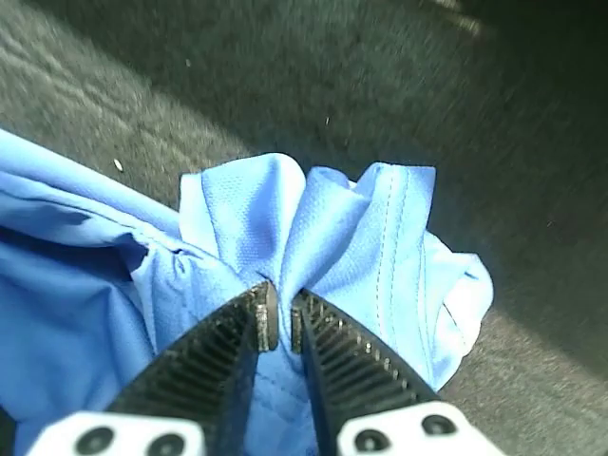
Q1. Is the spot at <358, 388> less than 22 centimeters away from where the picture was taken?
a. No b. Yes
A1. b

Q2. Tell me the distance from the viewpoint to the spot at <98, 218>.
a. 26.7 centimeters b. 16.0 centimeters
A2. b

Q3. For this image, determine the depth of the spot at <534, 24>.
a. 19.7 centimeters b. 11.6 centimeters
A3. a

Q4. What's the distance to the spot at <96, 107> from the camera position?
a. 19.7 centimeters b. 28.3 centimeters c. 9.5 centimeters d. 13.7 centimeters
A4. a

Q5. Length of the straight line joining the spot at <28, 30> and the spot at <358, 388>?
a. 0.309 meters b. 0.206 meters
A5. b

